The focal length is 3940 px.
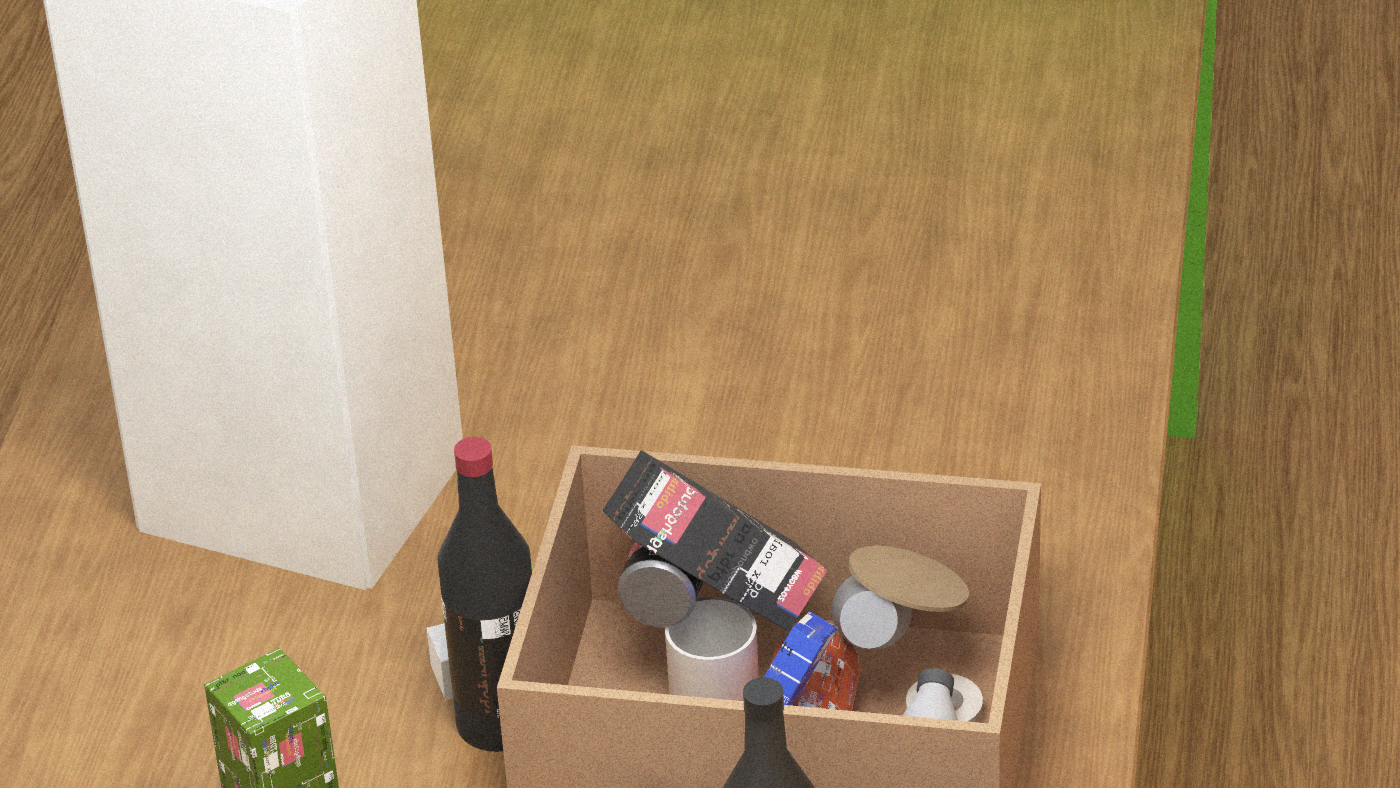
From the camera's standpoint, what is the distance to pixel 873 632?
3.222 meters

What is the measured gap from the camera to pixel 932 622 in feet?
11.126

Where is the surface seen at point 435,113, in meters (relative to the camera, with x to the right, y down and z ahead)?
(-0.271, -0.287, 4.030)

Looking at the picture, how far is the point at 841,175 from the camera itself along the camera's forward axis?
391.8 cm

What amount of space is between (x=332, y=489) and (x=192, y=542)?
0.614ft

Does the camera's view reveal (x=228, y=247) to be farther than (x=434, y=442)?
No

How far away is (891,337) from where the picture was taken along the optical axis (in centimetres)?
371.5

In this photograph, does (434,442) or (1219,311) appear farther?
(1219,311)

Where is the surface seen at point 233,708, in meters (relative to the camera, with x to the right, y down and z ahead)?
(-0.361, 0.244, 3.052)

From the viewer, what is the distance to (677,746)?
3127mm

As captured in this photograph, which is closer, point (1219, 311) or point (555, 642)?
point (555, 642)

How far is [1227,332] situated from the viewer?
4717 mm

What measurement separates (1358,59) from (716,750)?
230.8cm

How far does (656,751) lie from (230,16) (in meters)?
0.673

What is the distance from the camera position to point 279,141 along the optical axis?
3.175 meters

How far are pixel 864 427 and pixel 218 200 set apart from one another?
0.688 meters

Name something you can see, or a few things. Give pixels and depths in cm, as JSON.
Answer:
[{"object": "cup", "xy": [868, 617], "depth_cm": 322.2}]

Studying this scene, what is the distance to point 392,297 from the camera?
3375 millimetres
